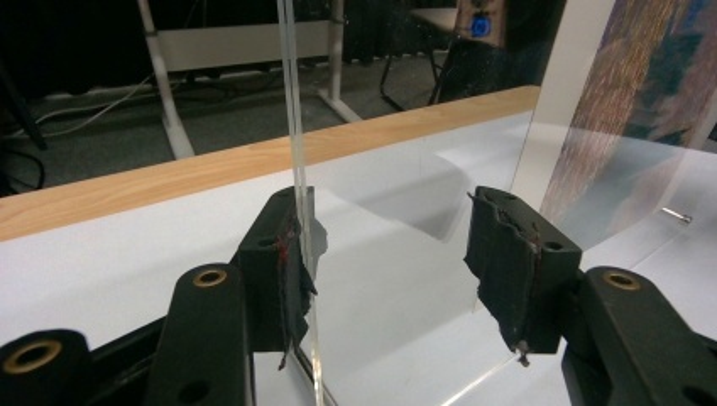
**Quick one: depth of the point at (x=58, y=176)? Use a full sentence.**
Measured from the camera, the point at (x=58, y=176) is 1.29 m away.

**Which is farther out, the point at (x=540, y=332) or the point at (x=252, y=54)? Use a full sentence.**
In this photo, of the point at (x=540, y=332) and the point at (x=252, y=54), the more distant one is the point at (x=252, y=54).

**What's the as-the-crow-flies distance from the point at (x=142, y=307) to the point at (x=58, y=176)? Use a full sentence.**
The point at (x=142, y=307) and the point at (x=58, y=176) sit about 1.45 m from each other.

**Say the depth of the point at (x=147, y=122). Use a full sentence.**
The point at (x=147, y=122) appears at a camera distance of 1.62 m.

